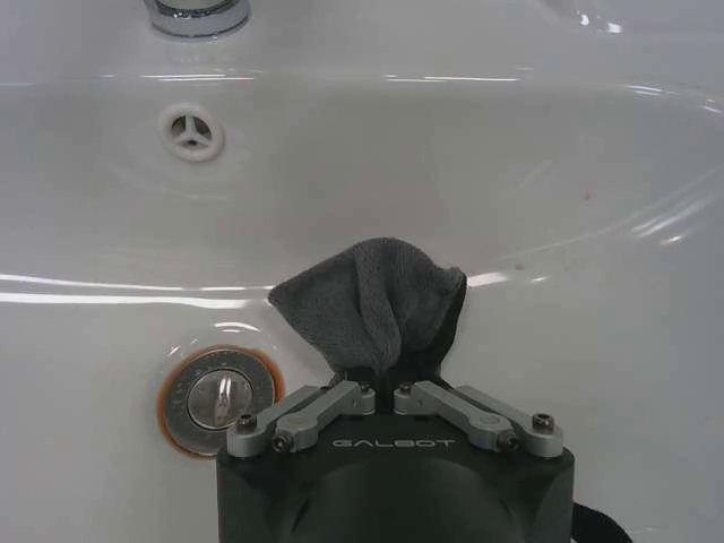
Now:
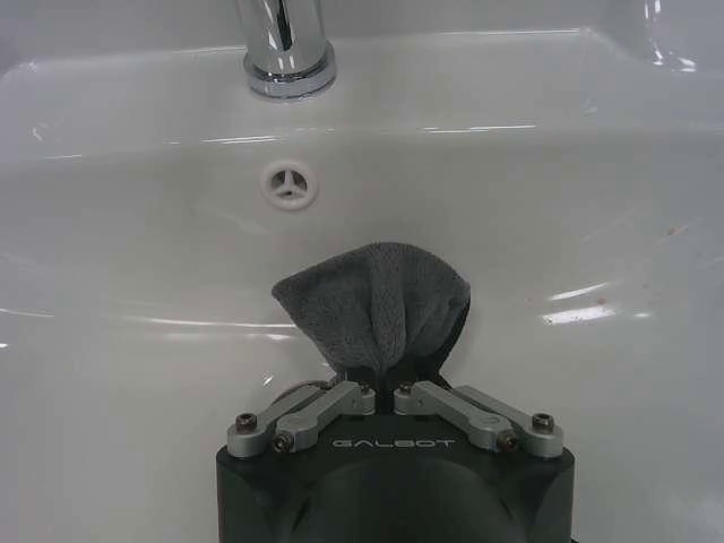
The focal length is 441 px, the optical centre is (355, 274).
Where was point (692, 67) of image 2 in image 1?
[619, 30]
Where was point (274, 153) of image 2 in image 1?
[171, 95]
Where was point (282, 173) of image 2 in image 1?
[182, 119]
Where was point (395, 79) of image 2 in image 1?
[314, 24]
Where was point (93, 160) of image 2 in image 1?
out of view
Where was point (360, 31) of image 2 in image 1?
out of view
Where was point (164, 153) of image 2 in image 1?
[45, 89]
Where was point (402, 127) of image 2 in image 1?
[316, 74]
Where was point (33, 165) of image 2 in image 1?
out of view
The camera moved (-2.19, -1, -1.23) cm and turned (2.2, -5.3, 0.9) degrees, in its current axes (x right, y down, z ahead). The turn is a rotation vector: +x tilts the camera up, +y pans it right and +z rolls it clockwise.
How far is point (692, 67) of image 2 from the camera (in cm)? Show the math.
In image 1: (619, 30)
Lens distortion: small
Corrected for the turn = (619, 30) rotated by (-2.2, 5.3, -0.9) degrees = (667, 33)
Disparity in y = 33 − 67 = -34 px
Pixels from centre = 33 − 274 = -241 px
Depth = (focal length × move down − pixels from centre × move ahead) ÷ disparity = (441 × (-1) − (-241) × (-1.23)) ÷ (-34) = (-441 − 296.43) ÷ (-34) = -737.43 ÷ (-34) = 21.7 cm
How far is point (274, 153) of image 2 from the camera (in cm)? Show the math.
In image 1: (171, 95)
Lens distortion: small
Corrected for the turn = (171, 95) rotated by (-2.2, 5.3, -0.9) degrees = (217, 122)
Disparity in x = 217 − 274 = -57 px
Pixels from centre = 217 − 355 = -138 px
Depth = (focal length × move right − pixels from centre × move ahead) ÷ disparity = (441 × (-2.19) − (-138) × (-1.23)) ÷ (-57) = (-965.79 − 169.74) ÷ (-57) = -1135.53 ÷ (-57) = 19.9 cm
